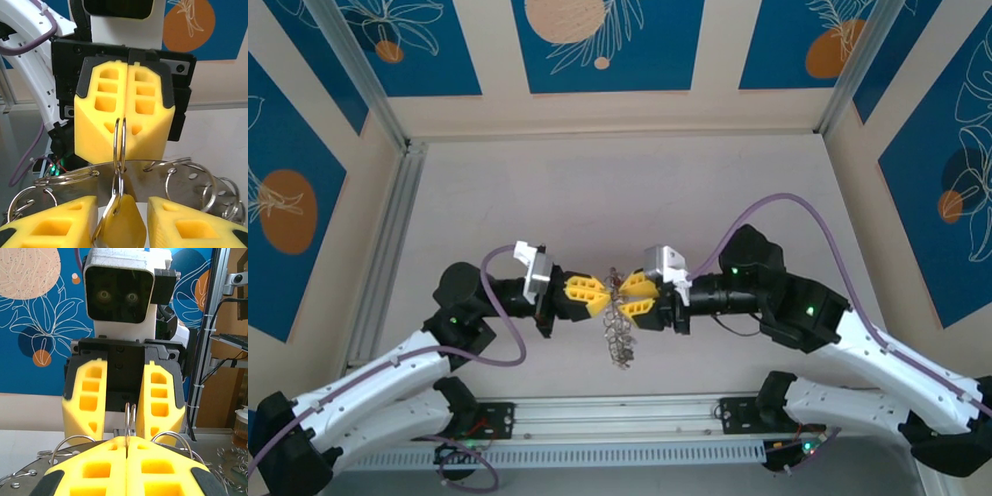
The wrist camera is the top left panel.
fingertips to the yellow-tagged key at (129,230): 1.3 cm.
